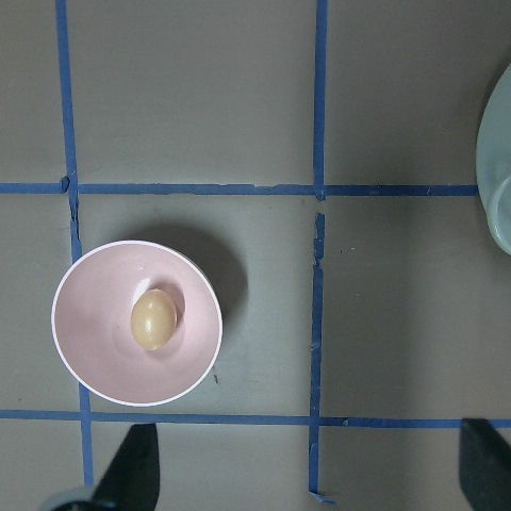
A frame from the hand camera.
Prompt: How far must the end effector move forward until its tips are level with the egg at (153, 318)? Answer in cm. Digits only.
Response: 29.5

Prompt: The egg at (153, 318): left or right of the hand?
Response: left

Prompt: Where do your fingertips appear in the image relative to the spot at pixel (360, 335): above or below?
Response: below

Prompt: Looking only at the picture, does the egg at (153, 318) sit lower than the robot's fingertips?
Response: no

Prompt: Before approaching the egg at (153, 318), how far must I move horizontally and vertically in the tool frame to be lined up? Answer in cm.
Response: left: 12.0, down: 3.3

